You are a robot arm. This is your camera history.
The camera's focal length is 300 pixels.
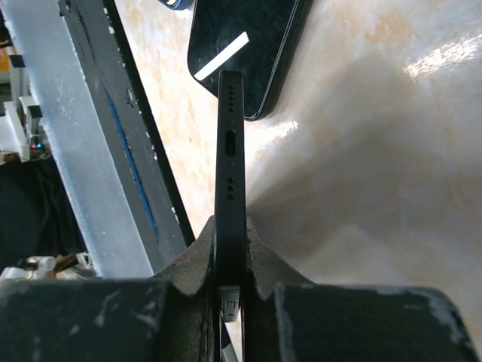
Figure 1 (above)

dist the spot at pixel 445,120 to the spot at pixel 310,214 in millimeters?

The Euclidean distance from the spot at pixel 445,120 to the spot at pixel 310,214 measures 77 millimetres.

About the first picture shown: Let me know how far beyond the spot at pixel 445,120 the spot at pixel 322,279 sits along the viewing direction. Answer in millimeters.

Behind the spot at pixel 445,120, at a greater camera distance, sits the spot at pixel 322,279, by 66 millimetres.

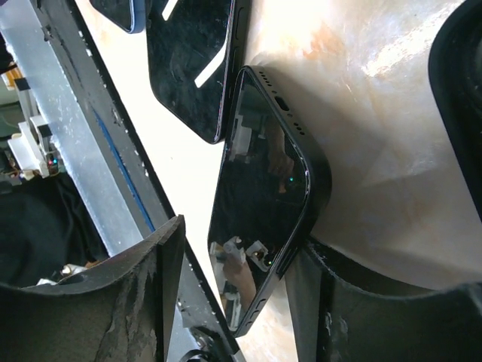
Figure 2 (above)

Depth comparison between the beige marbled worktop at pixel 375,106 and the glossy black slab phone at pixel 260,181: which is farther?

Given the beige marbled worktop at pixel 375,106 and the glossy black slab phone at pixel 260,181, the farther one from the lens is the glossy black slab phone.

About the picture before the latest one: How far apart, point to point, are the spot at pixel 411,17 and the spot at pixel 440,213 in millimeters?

A straight line from the spot at pixel 411,17 to the spot at pixel 440,213 would be 71 millimetres long.

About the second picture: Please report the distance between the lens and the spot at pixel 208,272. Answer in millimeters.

Seen from the camera, the spot at pixel 208,272 lies at a depth of 270 millimetres.

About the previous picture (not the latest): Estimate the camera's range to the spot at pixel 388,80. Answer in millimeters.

The depth at the spot at pixel 388,80 is 111 millimetres.

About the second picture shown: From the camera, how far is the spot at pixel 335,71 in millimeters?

The camera is separated from the spot at pixel 335,71 by 97 millimetres.

